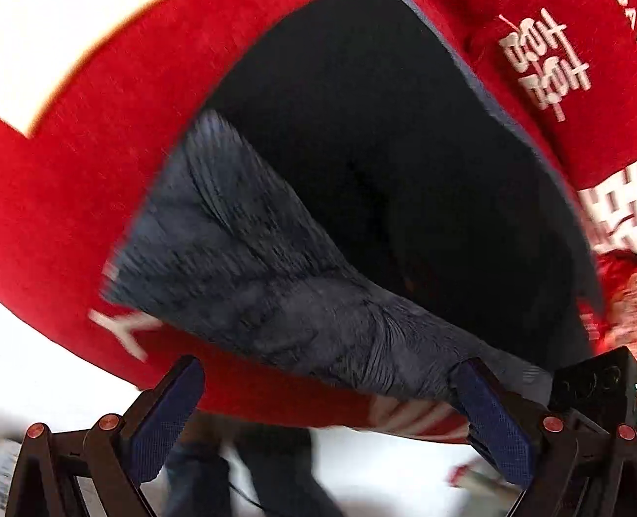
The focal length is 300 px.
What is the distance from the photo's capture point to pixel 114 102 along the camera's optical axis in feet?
0.36

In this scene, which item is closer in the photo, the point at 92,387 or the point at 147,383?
the point at 147,383

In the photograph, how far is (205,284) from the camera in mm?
99

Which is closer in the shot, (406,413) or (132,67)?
(132,67)

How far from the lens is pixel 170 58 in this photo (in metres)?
0.12

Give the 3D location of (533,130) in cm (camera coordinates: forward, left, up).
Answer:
(39.1, -36.3, 22.3)

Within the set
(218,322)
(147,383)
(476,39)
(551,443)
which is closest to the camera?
(551,443)

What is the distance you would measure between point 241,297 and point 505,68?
48.9 cm

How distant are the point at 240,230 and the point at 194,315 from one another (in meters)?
0.03

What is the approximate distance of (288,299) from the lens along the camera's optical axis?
0.378 ft

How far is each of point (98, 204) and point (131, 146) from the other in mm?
31

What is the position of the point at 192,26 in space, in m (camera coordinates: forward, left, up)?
(0.120, 0.070, 0.128)

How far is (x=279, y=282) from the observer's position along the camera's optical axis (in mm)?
115

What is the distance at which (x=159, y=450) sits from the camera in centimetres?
7.0

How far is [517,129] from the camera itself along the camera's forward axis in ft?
1.03

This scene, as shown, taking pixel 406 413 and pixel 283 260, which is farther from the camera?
pixel 406 413

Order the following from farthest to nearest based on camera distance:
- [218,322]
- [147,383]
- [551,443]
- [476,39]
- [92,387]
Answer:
1. [92,387]
2. [476,39]
3. [147,383]
4. [218,322]
5. [551,443]

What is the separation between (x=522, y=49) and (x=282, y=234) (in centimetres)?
46.7

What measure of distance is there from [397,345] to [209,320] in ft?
0.27

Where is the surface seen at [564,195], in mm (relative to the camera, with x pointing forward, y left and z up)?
(370, -402, 109)

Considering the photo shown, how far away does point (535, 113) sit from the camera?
0.37 m

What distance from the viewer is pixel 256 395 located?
0.17 m
